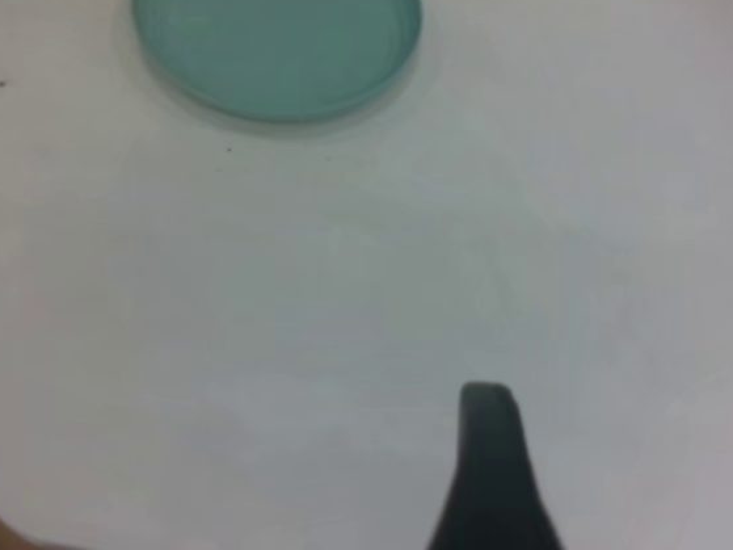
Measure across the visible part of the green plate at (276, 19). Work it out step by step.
Real span ~ 20.1 cm
Edge pixels: (135, 21), (421, 21)
Span in the image = 421 - 135 = 286 px
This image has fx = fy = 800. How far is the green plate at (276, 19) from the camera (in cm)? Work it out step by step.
Depth = focal length * real span / span in the image = 800 * 20.1 / 286 = 56.2 cm
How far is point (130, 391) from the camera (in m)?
0.43
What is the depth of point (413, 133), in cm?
54.2
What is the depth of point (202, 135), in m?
0.52
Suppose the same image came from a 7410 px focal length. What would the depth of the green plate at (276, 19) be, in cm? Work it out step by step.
Depth = focal length * real span / span in the image = 7410 * 20.1 / 286 = 520.8 cm
